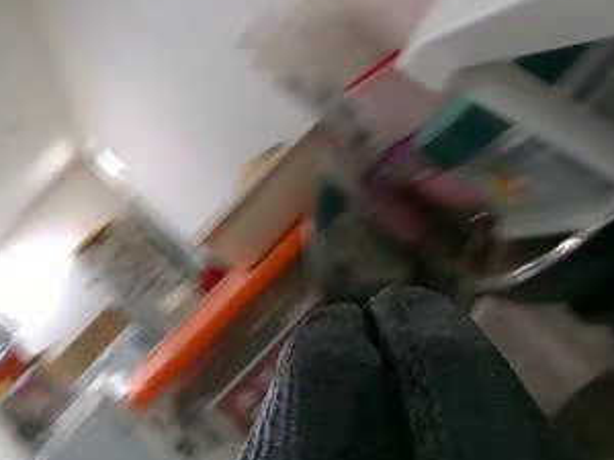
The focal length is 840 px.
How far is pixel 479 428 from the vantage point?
0.220ft

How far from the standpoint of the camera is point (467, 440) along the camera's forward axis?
0.217 feet

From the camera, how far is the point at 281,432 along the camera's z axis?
6.8cm

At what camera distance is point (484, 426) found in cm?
6.7
